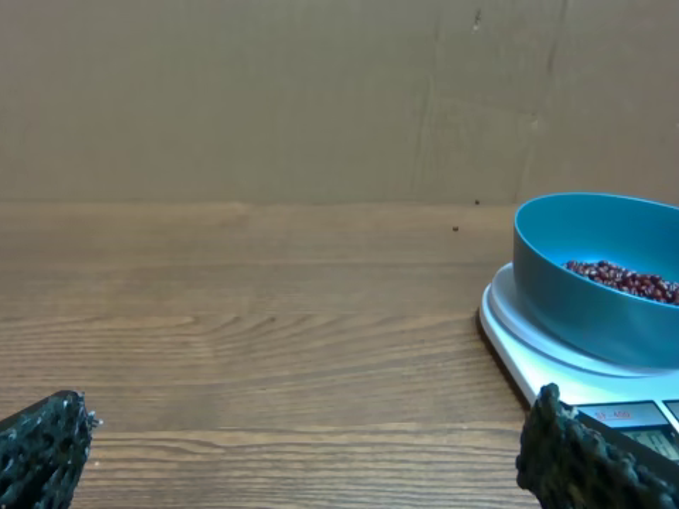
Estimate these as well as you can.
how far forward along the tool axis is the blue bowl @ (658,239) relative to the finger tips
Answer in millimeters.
About 273 mm, forward only.
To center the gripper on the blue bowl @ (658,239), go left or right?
My answer: right.
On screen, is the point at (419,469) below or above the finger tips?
The point at (419,469) appears below the finger tips in the frame.
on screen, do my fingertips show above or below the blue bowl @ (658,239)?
The fingertips appear below the blue bowl @ (658,239) in the picture.
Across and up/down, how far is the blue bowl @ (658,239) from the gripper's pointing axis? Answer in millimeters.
Move the gripper 285 mm right and 81 mm down.
